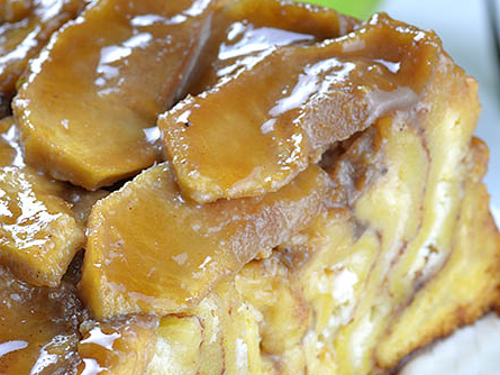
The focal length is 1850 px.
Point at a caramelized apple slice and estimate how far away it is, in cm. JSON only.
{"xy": [293, 109], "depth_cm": 26.7}
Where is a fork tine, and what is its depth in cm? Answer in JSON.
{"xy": [496, 25], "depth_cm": 41.9}
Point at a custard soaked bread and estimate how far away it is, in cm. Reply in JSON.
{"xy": [175, 240], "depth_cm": 25.2}
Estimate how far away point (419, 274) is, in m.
0.294
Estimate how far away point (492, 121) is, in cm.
40.3
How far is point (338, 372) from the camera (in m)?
0.284
